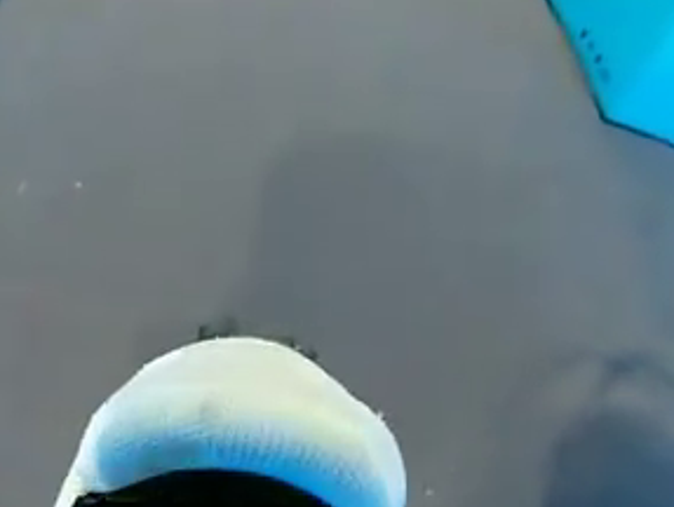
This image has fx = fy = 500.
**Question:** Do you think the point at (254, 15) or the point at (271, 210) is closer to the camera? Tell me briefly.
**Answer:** The point at (271, 210) is the nearer one.

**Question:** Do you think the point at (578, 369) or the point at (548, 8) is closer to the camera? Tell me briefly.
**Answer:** The point at (578, 369) is the nearer one.

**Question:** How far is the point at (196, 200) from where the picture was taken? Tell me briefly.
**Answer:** Depth: 19.8 centimeters.

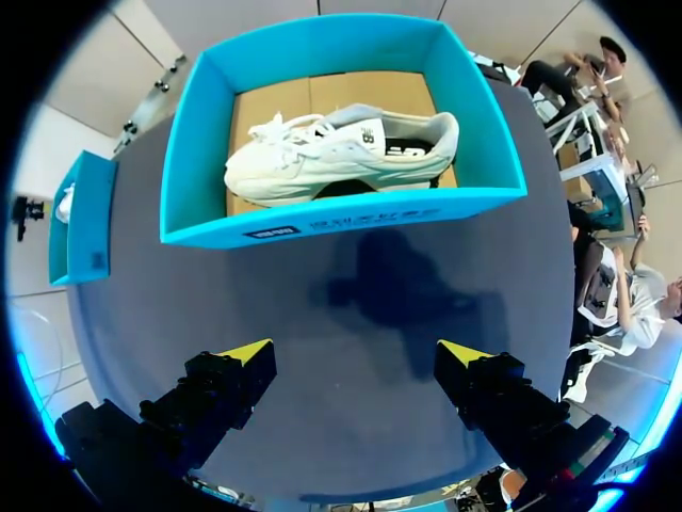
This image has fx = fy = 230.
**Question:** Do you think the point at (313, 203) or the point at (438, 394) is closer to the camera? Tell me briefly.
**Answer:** The point at (313, 203) is the nearer one.

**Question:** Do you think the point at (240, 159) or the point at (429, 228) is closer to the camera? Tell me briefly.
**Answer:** The point at (240, 159) is the nearer one.

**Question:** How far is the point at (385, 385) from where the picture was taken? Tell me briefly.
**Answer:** Depth: 30.8 centimeters.

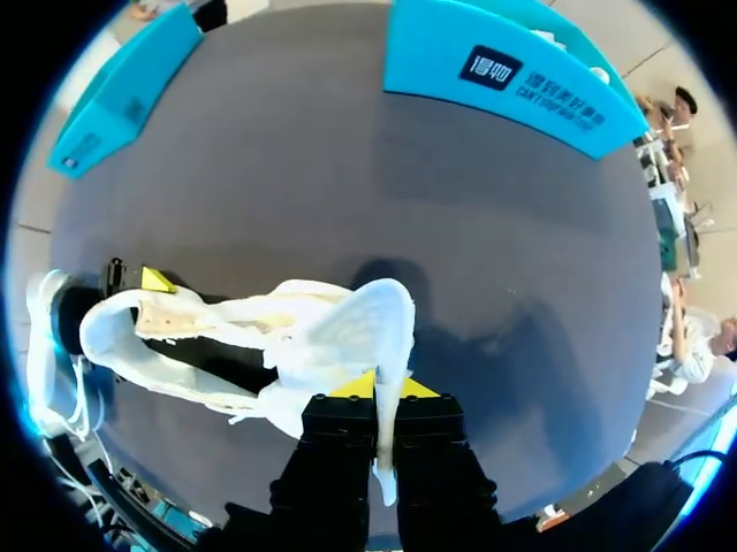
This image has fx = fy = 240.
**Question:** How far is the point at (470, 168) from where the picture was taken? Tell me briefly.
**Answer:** Depth: 22.3 centimeters.

